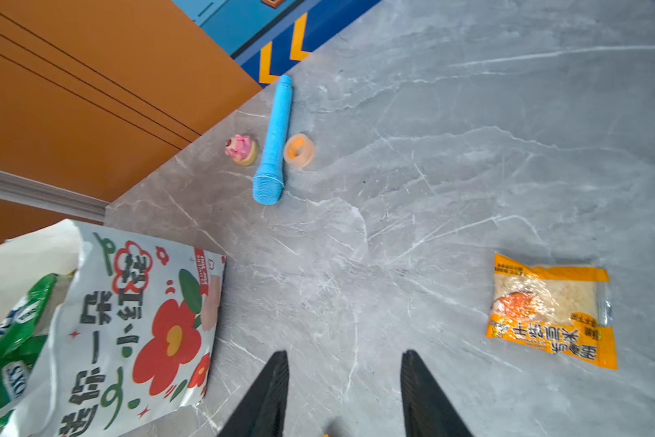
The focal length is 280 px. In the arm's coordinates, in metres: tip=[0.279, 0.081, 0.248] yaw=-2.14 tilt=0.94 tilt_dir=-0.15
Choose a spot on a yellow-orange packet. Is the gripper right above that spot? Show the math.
Yellow-orange packet: at (550, 306)
Going straight down, the gripper lands at: (452, 333)
Gap right in the picture ≈ 0.088 m
Gap up in the picture ≈ 0.023 m
Picture right, in the arm's axes = (cos(yaw), sin(yaw)) = (cos(-2.14), sin(-2.14)) = (-0.539, -0.842)
Picture up, in the arm's axes = (-sin(yaw), cos(yaw)) = (0.842, -0.539)
Move = gap right · picture right + gap up · picture up = 0.088 · (-0.539, -0.842) + 0.023 · (0.842, -0.539) = (-0.028, -0.086) m
New position = tip + move = (0.279, 0.081) + (-0.028, -0.086) = (0.251, -0.005) m
Distance to move = √((-0.028)² + (-0.086)²) = 0.090 m
Lined up (within 0.02 m)? 0.090 ≥ 0.02, so no
